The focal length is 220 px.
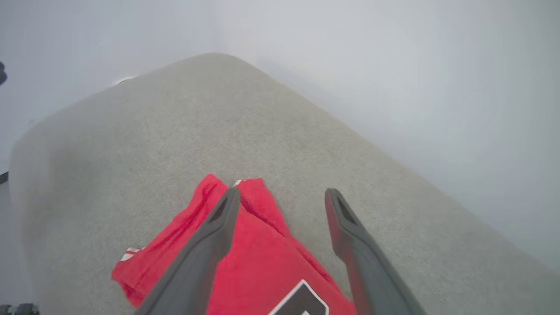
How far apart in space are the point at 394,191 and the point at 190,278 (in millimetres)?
309

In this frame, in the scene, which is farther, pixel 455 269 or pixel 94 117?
pixel 94 117

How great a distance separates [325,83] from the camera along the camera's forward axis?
0.60 metres

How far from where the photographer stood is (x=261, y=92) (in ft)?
1.54

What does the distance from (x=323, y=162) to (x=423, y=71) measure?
0.915ft

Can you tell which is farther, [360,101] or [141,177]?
[360,101]

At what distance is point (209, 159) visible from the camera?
0.34 meters

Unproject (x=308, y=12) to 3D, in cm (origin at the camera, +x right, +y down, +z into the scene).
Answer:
(7.0, -39.4, 52.7)

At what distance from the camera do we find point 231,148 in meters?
0.35

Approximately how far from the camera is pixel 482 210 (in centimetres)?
44.5

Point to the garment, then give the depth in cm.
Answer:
(258, 258), 19.8 cm

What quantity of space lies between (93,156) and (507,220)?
781 mm

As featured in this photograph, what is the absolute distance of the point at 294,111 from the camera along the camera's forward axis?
0.43 m

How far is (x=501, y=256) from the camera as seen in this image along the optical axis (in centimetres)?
25.5

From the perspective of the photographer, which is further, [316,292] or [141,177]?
[141,177]

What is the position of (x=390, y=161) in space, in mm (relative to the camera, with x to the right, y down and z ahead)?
(181, -19, 353)

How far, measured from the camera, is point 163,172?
324 mm

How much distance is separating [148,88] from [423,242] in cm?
59.8
